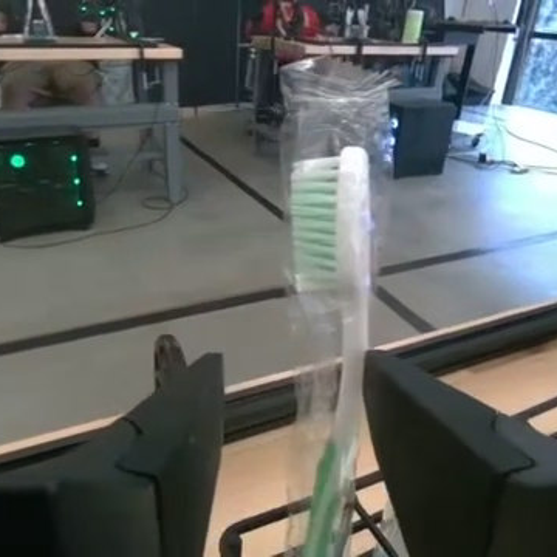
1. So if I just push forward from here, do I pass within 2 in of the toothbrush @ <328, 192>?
yes
